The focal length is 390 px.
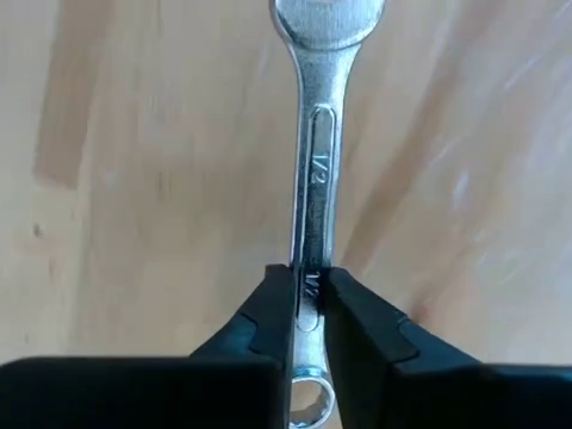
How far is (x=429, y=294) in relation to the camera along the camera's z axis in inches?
5.00

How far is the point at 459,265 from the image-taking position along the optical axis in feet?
0.41

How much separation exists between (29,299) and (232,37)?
10.7 cm

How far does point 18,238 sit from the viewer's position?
118 millimetres

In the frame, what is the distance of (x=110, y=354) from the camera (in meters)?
0.13

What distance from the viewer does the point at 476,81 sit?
0.11 m

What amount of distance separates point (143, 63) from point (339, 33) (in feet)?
0.18

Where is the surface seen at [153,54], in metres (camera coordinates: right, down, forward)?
(-0.037, -0.045, 0.106)

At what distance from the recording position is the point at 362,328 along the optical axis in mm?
70

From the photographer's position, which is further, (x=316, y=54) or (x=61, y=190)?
(x=61, y=190)

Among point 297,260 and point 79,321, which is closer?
point 297,260

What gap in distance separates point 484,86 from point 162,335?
0.411 feet

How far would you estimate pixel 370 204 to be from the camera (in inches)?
4.68

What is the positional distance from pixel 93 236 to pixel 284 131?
0.07 meters

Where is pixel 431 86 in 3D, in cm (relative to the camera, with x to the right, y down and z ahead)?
(4.1, -3.6, 11.1)

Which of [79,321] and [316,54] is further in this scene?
[79,321]

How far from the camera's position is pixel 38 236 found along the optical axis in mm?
118

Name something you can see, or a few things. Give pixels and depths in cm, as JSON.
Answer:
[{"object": "silver wrench", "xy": [312, 179], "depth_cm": 9.6}]
